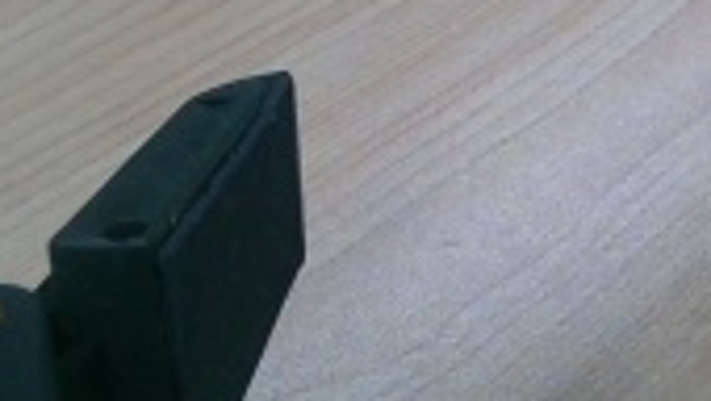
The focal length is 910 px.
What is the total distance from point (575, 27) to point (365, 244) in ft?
0.210

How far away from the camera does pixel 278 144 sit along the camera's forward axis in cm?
9.6

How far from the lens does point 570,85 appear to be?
172 millimetres

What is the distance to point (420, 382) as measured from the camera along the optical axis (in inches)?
5.68

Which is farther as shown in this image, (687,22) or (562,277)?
(687,22)

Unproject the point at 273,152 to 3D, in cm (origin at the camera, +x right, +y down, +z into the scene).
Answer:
(-0.8, -0.5, 9.5)

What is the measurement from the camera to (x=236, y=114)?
0.092m

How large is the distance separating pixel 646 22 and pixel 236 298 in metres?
0.123

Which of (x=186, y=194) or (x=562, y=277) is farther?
(x=562, y=277)

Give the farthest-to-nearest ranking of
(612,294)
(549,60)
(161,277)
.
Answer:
(549,60) → (612,294) → (161,277)

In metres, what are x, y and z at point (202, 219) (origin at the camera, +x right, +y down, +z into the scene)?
(-0.012, 0.001, 0.078)

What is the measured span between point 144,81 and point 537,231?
0.272 feet

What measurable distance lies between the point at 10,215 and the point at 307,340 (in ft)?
0.195

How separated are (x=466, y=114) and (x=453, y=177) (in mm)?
14

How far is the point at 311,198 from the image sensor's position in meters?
0.165

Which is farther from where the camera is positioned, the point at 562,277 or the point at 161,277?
the point at 562,277

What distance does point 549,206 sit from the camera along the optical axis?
0.158 m

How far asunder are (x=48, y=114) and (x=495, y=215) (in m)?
0.088

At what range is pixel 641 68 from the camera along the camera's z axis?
0.563 feet

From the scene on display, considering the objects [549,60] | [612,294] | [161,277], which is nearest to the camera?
[161,277]

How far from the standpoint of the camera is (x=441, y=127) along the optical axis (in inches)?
6.69

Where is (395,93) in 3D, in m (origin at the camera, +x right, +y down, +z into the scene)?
(0.008, -0.021, 0.176)

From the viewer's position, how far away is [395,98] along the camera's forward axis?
17.5 cm
